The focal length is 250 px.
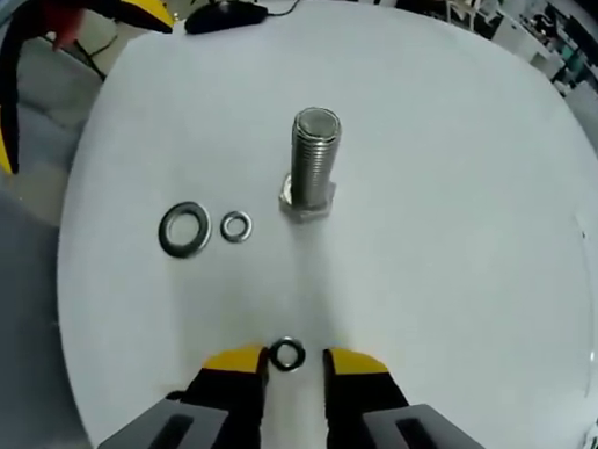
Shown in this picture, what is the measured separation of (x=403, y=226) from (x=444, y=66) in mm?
262

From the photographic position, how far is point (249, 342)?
0.119m

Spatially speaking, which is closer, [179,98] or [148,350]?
[148,350]

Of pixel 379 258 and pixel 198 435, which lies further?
pixel 379 258

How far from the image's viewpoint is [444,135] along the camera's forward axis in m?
0.181

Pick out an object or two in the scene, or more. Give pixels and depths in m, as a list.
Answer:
- small washer (286, 355): 0.118 m
- upright bolt (311, 168): 0.104 m

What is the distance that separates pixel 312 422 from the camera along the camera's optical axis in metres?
0.103

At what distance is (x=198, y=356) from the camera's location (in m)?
0.114

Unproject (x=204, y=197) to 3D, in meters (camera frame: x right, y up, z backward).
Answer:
(-0.060, 0.018, -0.149)

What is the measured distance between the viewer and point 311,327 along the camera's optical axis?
124mm

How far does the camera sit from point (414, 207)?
15.3 centimetres

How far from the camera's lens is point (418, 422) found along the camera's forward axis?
4.6 centimetres

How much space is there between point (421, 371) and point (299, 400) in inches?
2.92

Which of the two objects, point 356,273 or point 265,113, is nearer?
point 356,273

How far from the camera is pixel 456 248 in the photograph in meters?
0.144

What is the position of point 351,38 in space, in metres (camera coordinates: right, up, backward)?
(0.068, 0.229, -0.234)

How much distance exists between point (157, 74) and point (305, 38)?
172mm

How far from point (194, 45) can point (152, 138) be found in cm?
16.3
